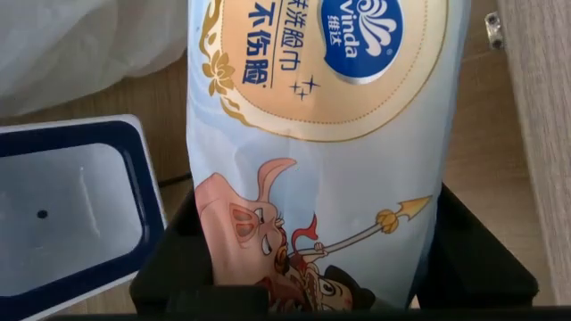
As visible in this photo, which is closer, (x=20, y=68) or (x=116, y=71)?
(x=20, y=68)

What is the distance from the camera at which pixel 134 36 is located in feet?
0.71

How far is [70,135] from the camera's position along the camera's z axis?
0.16m

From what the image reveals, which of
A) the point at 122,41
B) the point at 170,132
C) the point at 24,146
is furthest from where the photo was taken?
the point at 170,132

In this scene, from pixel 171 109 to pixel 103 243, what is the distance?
0.15m

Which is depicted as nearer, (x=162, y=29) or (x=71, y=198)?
(x=71, y=198)

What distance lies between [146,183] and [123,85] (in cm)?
11.1

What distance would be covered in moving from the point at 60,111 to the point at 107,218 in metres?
0.10

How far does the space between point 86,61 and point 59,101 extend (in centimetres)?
3.4

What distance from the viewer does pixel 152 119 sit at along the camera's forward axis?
259 millimetres

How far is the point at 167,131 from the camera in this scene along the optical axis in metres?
0.27

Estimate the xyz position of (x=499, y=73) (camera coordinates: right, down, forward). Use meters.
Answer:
(0.207, -0.084, 0.276)

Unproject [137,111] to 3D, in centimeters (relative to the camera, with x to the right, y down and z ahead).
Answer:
(-12.5, -4.2, 25.0)

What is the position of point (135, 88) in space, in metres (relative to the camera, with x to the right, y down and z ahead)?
(-0.128, -0.063, 0.251)

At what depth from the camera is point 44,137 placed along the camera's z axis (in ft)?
0.49

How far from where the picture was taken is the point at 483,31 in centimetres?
28.2

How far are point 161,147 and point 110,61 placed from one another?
3.19 inches

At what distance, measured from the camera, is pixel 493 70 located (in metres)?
0.28

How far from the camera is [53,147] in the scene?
15.3 centimetres

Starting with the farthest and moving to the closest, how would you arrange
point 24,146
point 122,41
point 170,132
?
1. point 170,132
2. point 122,41
3. point 24,146

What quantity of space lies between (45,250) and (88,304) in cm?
8.1

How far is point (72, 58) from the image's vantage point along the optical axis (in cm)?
18.1

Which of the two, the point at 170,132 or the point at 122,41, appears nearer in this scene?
the point at 122,41
